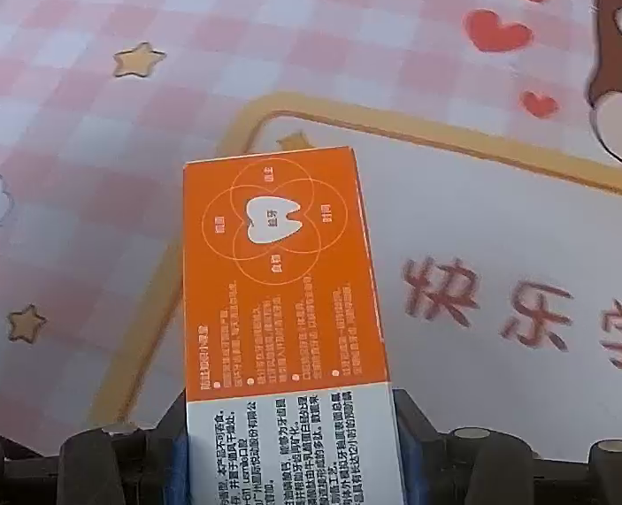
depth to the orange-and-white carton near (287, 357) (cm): 11.6
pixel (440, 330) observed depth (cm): 22.9
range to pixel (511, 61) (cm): 29.8
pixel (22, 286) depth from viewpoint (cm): 24.5
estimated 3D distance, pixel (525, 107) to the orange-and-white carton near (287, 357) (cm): 21.3
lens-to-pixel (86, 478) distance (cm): 8.0
